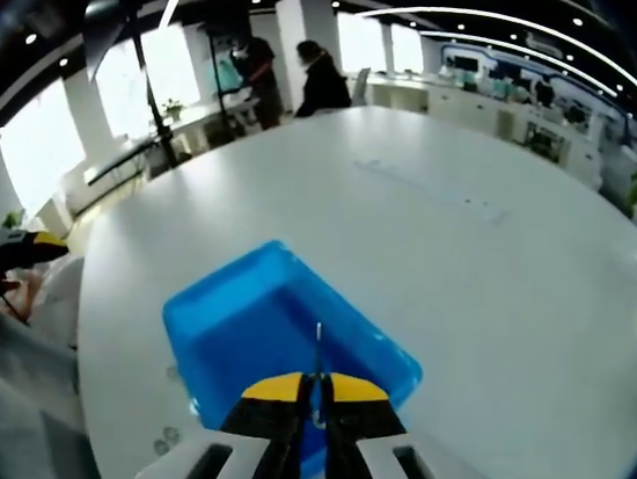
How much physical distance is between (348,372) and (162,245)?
1.084 ft

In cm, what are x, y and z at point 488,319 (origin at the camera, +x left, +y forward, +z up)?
(-16.8, 19.0, -7.6)

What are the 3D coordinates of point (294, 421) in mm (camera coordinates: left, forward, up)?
(7, 61, -56)

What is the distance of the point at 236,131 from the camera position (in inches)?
81.17

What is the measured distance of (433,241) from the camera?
282mm

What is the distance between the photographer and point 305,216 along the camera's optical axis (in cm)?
34.6

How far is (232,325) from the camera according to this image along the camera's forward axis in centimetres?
21.4

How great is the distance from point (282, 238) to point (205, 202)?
20.9 centimetres

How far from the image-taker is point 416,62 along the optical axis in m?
3.86

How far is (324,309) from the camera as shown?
18.8 centimetres

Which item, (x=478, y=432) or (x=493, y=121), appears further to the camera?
(x=493, y=121)

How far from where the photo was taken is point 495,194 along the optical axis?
1.179ft

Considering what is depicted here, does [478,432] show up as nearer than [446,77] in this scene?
Yes

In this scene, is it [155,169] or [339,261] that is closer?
[339,261]

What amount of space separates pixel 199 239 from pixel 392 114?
0.84 m

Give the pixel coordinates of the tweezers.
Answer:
[319,350]

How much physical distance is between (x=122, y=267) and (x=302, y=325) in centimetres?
32.2

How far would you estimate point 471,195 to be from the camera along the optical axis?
0.36 m
